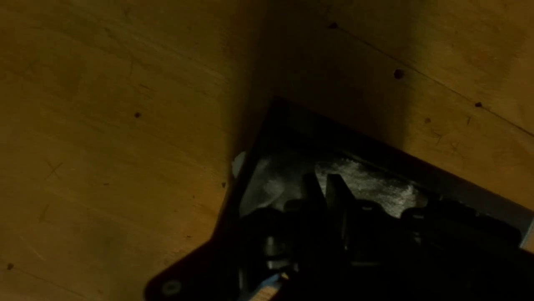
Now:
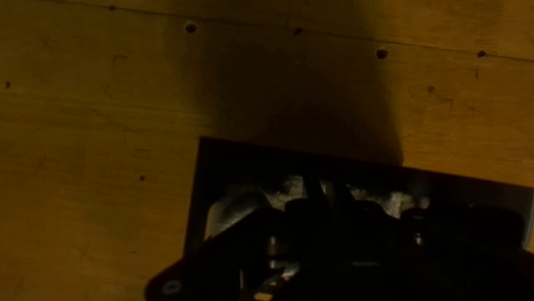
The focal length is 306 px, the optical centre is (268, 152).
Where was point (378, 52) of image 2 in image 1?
[396, 71]
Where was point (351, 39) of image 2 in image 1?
[377, 51]
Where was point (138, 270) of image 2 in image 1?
[106, 202]
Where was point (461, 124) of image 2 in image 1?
[441, 159]
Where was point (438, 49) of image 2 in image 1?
[446, 88]
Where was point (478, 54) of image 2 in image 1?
[475, 104]
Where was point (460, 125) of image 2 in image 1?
[440, 159]
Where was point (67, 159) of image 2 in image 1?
[63, 70]
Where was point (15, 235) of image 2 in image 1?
out of view
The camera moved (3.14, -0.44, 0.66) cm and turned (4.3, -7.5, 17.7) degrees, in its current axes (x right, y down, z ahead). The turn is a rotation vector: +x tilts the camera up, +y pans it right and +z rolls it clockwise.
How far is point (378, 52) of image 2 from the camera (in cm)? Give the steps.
In image 1: (396, 71)
Lens distortion: small
Corrected for the turn = (396, 71) rotated by (-4.3, 7.5, -17.7) degrees = (413, 48)
Parallax in x = 413 - 378 = 35 px
Pixels from centre = 413 - 268 = 145 px
Depth = (focal length · move right - pixels from centre · move ahead) / parallax = (306 · 3.14 - 145 · 0.66) / 35 = (960.84 - 95.7) / 35 = 865.14 / 35 = 24.7 cm
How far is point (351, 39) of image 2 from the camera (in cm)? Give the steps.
In image 1: (377, 51)
Lens distortion: small
Corrected for the turn = (377, 51) rotated by (-4.3, 7.5, -17.7) degrees = (386, 36)
Parallax in x = 386 - 351 = 35 px
Pixels from centre = 386 - 268 = 118 px
Depth = (focal length · move right - pixels from centre · move ahead) / parallax = (306 · 3.14 - 118 · 0.66) / 35 = (960.84 - 77.88) / 35 = 882.96 / 35 = 25.2 cm
